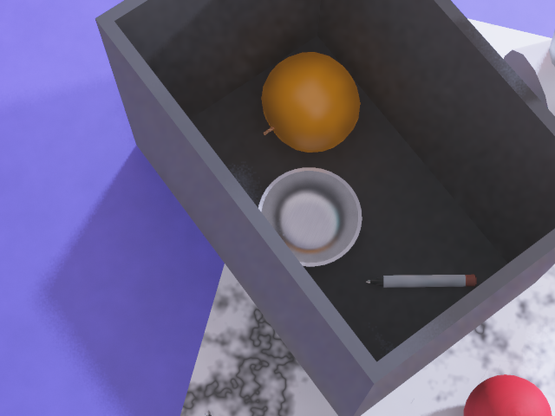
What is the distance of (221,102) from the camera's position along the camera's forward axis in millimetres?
882

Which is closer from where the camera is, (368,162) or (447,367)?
(447,367)

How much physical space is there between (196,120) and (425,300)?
0.25 metres

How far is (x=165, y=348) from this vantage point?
0.81 meters

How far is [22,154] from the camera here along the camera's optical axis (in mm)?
868

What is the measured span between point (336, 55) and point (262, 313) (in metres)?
0.24

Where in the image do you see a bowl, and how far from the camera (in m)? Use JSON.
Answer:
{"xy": [313, 214], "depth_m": 0.845}

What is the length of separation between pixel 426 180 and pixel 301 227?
0.12m

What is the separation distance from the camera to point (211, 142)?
0.87 m

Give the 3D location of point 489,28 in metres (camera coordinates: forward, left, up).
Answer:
(0.912, -0.193, 0.164)

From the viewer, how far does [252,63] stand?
2.835ft

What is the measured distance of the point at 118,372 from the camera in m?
0.81

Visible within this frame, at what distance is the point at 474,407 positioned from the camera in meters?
0.75

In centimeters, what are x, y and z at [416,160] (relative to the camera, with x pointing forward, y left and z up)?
(86.6, -12.1, 4.1)

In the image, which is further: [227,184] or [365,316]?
[365,316]

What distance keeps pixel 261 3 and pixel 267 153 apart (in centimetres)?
14.3

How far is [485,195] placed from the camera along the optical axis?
793 mm
